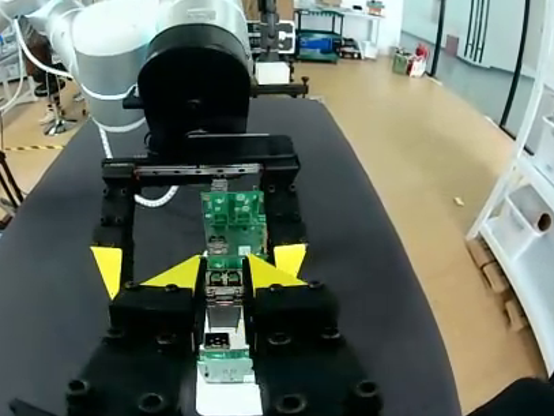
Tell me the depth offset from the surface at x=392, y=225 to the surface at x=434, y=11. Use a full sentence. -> Measured from the camera, the surface at x=434, y=11 sits behind the surface at x=392, y=225 by 2.52 m.
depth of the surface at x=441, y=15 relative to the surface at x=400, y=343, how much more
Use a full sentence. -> Seen from the camera, the surface at x=441, y=15 lies further off than the surface at x=400, y=343 by about 2.59 m.
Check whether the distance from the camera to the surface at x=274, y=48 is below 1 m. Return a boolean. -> false
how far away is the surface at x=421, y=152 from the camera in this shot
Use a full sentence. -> The z-distance from the camera to the surface at x=421, y=152 is 1.97 m.
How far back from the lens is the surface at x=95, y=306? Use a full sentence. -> From the viewpoint of this photo, the surface at x=95, y=306 is 0.31 m away.
